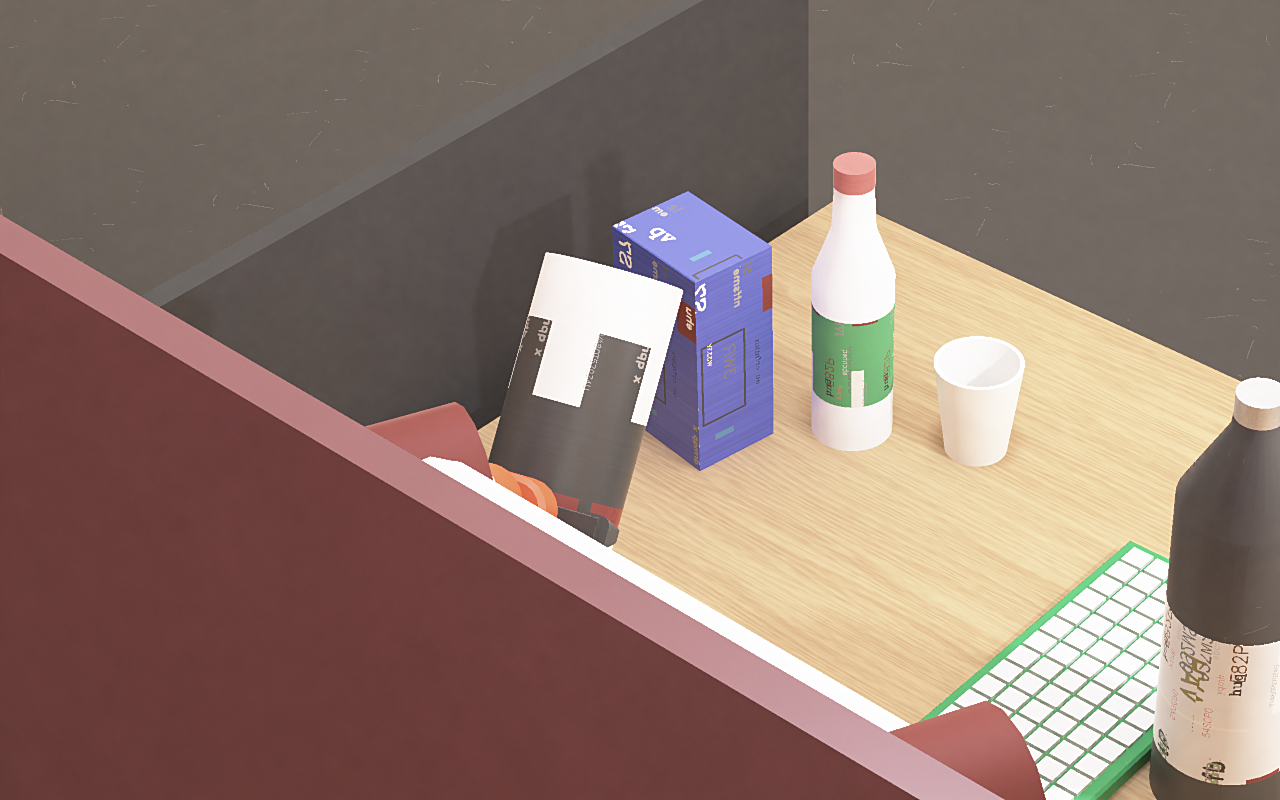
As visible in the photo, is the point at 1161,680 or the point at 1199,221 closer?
the point at 1161,680

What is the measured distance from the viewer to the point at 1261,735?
1854 millimetres

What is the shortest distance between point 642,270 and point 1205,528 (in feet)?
1.763

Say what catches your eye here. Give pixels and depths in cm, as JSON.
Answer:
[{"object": "cup", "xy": [977, 397], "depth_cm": 215.7}]

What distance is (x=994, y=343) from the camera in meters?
2.199

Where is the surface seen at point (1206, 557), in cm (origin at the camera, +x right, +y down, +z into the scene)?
(33.4, 9.3, 178.1)

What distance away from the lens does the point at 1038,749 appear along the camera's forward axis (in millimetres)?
1944

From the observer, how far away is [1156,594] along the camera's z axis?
2059 millimetres

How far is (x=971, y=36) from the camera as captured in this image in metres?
3.950

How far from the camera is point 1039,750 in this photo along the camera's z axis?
194.3 centimetres

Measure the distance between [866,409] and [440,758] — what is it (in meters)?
0.930

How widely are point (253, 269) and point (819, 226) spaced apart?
0.571 meters

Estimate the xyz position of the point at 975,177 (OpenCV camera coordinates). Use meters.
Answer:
(0.409, -0.271, 3.678)

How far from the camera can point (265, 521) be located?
133.3cm

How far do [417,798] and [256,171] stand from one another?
2.463 meters

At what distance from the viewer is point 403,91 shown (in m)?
3.886

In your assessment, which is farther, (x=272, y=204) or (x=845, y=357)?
(x=272, y=204)

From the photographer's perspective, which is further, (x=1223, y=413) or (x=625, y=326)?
(x=1223, y=413)
